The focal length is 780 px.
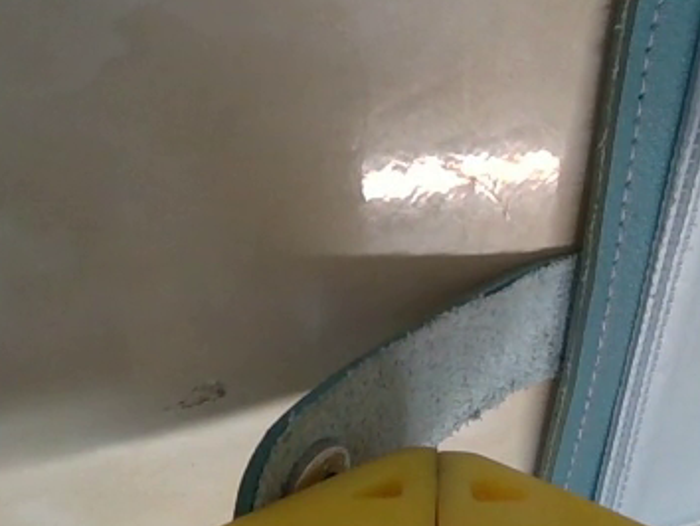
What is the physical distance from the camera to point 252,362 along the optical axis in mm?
101

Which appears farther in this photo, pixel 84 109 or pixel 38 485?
pixel 38 485

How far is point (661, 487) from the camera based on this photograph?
0.129 m

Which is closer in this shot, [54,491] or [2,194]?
[2,194]

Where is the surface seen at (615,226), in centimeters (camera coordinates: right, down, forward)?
(3.5, -0.5, 9.9)

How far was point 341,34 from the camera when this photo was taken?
0.082 meters

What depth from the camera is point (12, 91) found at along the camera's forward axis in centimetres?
7.6

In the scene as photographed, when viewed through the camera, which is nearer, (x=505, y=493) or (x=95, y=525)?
(x=505, y=493)

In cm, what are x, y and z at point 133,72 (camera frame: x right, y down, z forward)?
(-2.1, -1.9, 7.8)

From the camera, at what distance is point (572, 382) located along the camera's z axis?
0.112 m

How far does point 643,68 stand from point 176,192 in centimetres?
5.6

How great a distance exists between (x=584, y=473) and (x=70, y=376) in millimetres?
79

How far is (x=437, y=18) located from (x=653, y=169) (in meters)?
0.035

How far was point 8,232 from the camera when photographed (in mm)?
83

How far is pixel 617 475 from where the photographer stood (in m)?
0.124

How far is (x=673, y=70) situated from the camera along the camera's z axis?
9.0cm

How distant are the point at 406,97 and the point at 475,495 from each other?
0.143ft

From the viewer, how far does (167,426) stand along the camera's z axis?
0.335 feet

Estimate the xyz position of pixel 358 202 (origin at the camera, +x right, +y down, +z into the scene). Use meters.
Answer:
(0.001, -0.007, 0.093)

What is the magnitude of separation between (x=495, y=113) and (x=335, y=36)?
0.074ft
